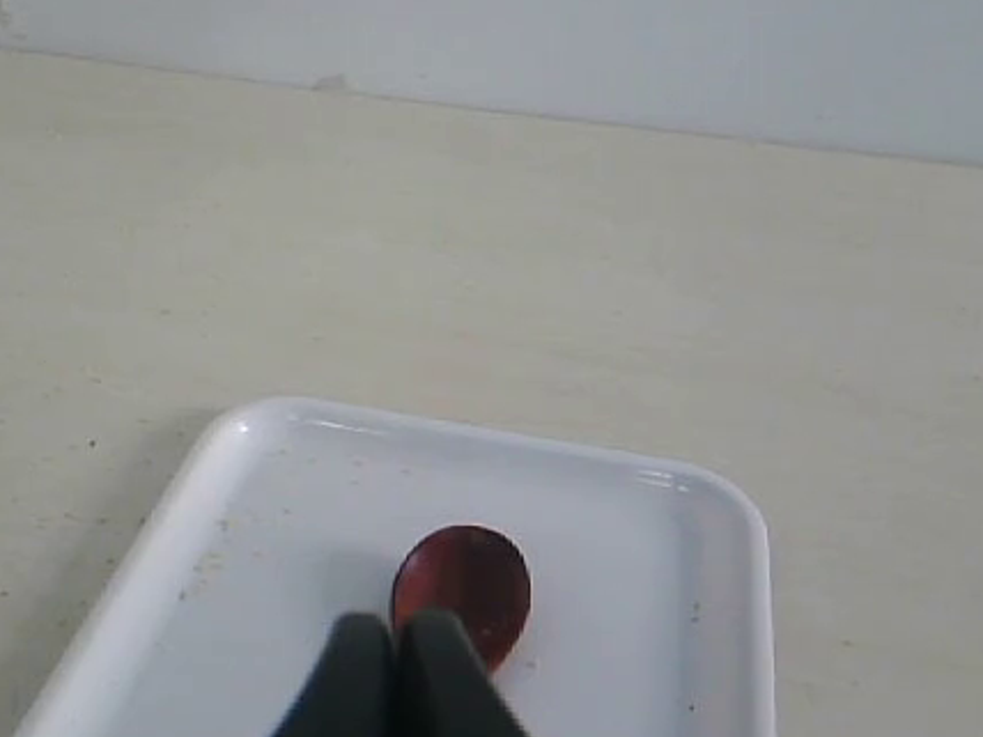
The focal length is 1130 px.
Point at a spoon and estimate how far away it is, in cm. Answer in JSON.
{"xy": [467, 572], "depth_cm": 34.2}
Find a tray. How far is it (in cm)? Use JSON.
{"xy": [635, 678], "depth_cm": 33.4}
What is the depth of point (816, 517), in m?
0.390
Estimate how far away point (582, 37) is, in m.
0.634
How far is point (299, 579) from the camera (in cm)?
36.3
